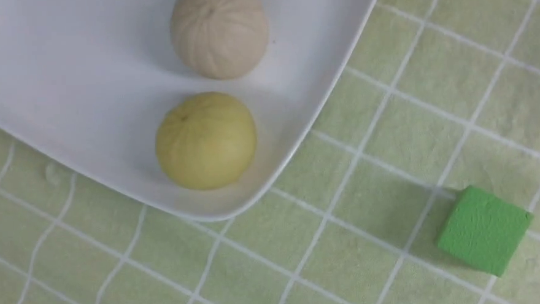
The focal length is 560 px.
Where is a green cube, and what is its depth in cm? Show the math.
Pixel: (480, 236)
Edge pixels: (451, 213), (516, 247)
Apparent span = sqrt((516 - 451)^2 + (247 - 213)^2) = 73 px
True span: about 3.5 cm
Distance = focal length * true span / apparent span = 560 * 3.5 / 73 = 26.8 cm
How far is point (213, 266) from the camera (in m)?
0.328
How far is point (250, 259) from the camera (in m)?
0.325
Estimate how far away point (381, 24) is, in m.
0.320
